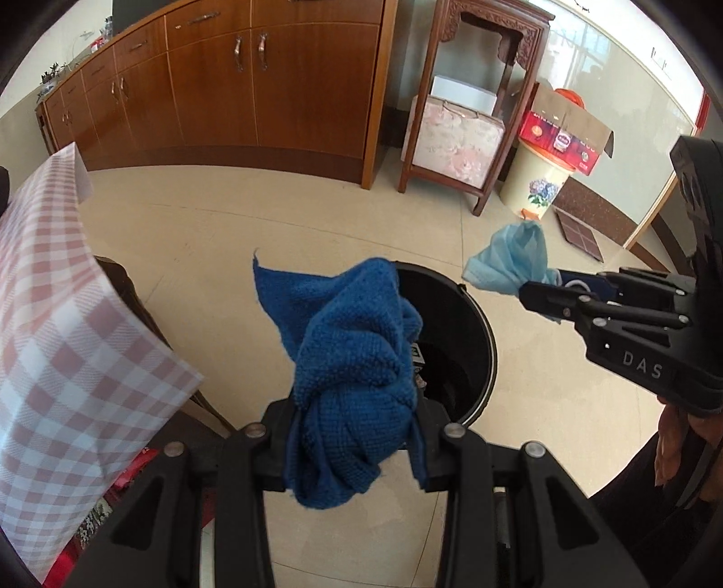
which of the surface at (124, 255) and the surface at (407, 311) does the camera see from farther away surface at (124, 255)
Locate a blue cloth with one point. (352, 362)
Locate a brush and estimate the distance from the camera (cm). Not in frame.
